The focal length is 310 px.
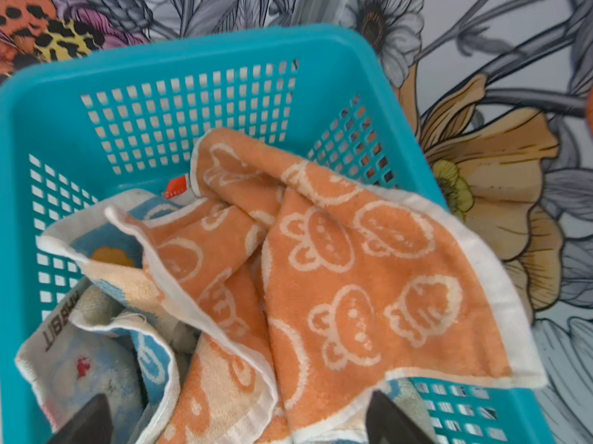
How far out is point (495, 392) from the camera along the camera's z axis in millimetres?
196

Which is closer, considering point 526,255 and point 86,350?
point 86,350

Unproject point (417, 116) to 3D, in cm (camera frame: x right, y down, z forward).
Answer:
(10.4, -8.8, 30.7)

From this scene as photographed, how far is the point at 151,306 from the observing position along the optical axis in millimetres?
174

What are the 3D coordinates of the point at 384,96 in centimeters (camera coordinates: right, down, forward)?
(5.9, -8.3, 23.7)

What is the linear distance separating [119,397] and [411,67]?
337 mm

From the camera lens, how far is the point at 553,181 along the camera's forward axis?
0.755 feet

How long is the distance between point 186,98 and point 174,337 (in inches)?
6.62

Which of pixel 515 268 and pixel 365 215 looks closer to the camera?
pixel 365 215

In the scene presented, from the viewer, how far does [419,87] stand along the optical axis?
29.8cm

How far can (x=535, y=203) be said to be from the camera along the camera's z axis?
242mm

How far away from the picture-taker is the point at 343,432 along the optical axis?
0.190 m

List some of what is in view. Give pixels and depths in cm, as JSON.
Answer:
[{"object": "orange bunny-print towel", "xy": [344, 277], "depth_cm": 21.7}]

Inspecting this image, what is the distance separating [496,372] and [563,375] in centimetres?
10.2

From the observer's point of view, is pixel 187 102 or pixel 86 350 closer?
pixel 86 350

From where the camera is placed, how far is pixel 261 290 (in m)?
0.218

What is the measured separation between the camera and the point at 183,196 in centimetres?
27.3

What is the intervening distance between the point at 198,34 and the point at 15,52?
7.33 inches
